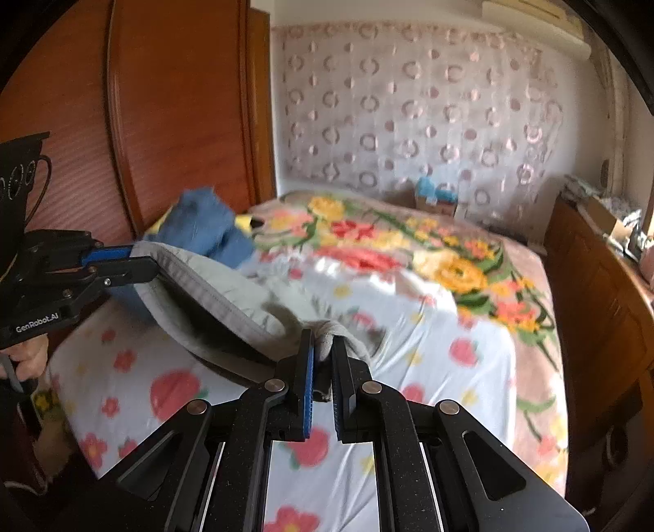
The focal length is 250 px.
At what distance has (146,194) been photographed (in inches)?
29.71

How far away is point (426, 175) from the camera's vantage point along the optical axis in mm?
1727

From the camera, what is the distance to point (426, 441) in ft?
0.200

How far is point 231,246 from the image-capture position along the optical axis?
1.440ft

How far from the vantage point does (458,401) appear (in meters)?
0.235

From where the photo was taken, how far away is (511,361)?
26.4 cm

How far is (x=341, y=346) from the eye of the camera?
0.106 metres

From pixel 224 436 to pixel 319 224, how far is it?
3.824ft

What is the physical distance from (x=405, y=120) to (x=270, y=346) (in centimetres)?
194.8

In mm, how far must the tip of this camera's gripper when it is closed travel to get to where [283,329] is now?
22

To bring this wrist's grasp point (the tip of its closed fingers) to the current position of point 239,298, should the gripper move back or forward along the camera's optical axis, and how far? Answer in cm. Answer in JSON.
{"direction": "forward", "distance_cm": 2.1}

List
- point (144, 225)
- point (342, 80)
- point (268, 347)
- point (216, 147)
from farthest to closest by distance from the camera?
point (342, 80), point (216, 147), point (144, 225), point (268, 347)

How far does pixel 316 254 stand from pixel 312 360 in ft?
2.891

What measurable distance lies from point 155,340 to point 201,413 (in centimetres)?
32.9

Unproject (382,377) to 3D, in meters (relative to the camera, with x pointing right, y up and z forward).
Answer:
(0.074, -0.125, 0.273)

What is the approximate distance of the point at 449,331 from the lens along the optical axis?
321 millimetres

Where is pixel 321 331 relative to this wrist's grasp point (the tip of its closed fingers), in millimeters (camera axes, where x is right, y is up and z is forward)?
(-1, 9, -14)

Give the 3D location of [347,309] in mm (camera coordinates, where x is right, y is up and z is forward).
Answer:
(40, -56, 365)

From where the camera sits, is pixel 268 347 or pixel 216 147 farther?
pixel 216 147

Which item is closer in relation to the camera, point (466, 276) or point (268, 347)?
point (268, 347)

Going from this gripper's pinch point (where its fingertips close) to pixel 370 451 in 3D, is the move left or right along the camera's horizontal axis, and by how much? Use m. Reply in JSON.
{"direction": "right", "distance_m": 0.049}

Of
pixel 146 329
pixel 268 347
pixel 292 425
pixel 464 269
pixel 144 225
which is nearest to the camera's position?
pixel 292 425

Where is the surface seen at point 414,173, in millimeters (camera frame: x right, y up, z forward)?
(735, 763, 1765)

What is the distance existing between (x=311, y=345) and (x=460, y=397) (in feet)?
0.813

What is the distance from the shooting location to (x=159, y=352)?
29.2 cm

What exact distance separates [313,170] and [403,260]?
59.53 inches

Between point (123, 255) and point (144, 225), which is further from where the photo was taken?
point (144, 225)
